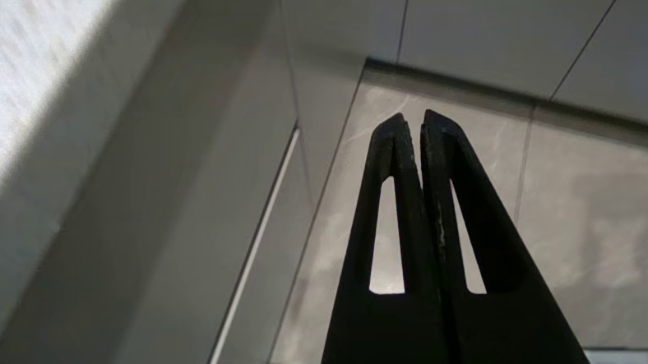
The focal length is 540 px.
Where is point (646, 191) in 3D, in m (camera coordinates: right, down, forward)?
(0.656, 0.021, 1.038)

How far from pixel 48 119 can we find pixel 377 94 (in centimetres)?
97.3

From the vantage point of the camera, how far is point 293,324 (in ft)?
3.163

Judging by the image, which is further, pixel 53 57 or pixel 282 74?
pixel 282 74

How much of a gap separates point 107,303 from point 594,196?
0.996 meters

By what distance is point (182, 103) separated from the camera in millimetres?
303

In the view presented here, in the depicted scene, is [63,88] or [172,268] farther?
[172,268]

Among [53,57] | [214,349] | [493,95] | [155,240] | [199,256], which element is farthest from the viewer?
[493,95]

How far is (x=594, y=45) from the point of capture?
86.1 cm

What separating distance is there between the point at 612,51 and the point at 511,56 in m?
0.168

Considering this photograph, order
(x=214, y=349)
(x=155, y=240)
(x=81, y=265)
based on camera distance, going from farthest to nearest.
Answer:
(x=214, y=349) > (x=155, y=240) > (x=81, y=265)

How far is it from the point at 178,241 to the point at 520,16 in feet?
2.378

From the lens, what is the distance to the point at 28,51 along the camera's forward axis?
0.586 ft

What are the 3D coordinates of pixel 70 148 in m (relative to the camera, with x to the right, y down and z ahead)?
(-0.089, -0.012, 0.192)

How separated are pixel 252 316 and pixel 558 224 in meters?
0.658

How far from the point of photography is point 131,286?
0.996 ft

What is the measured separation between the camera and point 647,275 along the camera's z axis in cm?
97.9

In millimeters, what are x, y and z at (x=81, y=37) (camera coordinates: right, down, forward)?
(-81, -48, 182)

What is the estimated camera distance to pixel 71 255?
238 millimetres

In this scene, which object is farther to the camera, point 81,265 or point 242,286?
point 242,286

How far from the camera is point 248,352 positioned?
2.324 feet

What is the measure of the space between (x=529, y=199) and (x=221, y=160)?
80.3 centimetres

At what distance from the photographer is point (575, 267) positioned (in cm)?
98.7
